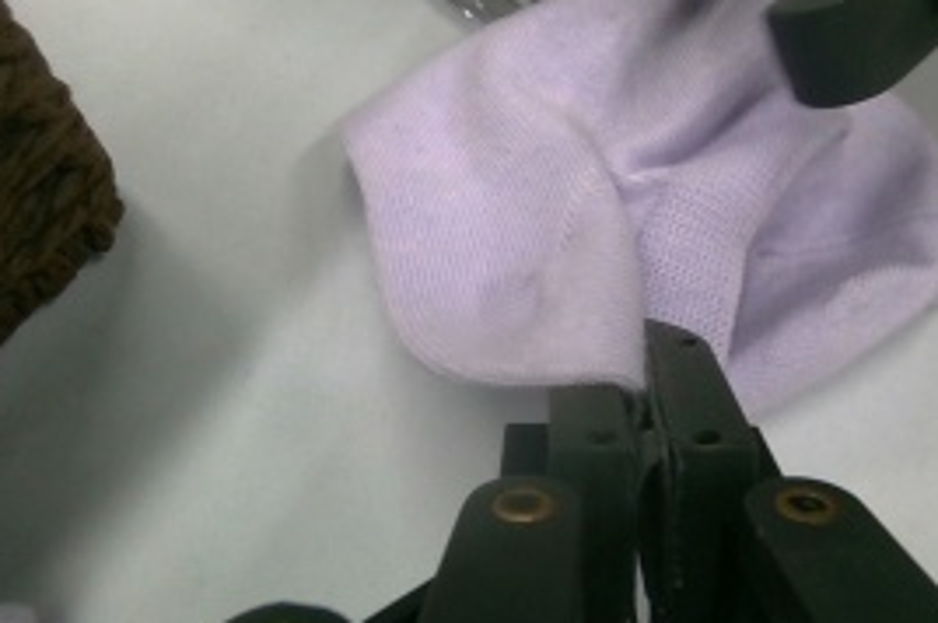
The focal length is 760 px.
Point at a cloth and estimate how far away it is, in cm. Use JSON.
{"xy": [607, 183], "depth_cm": 10.4}
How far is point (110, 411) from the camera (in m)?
0.11
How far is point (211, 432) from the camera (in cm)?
11.3
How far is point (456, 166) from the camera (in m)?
0.11
